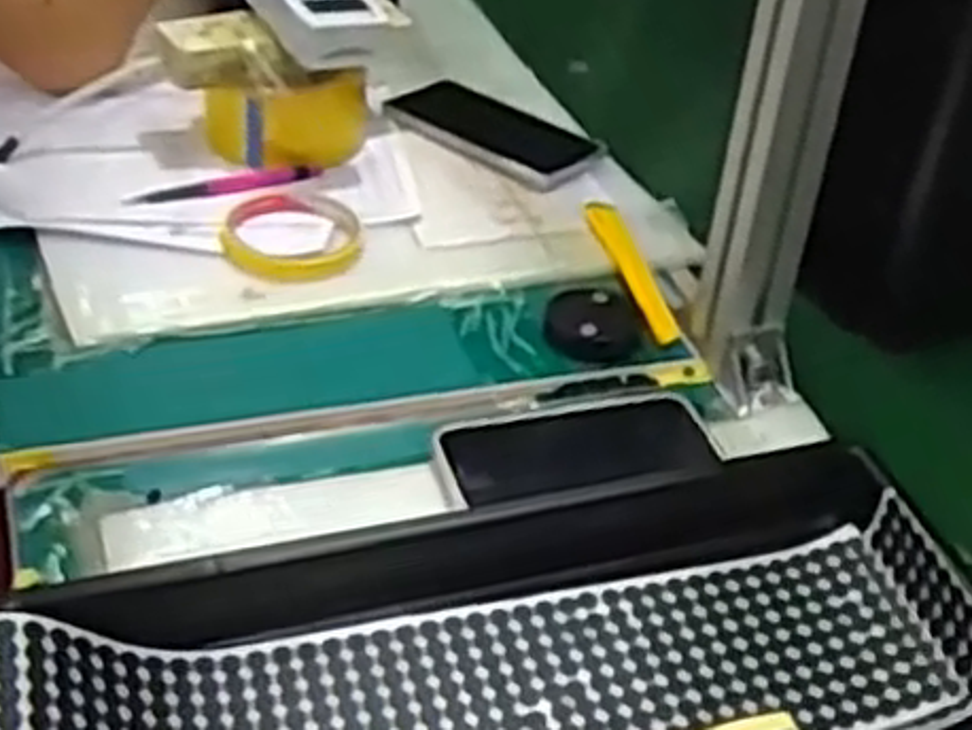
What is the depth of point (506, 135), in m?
1.05
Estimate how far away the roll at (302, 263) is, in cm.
90.6
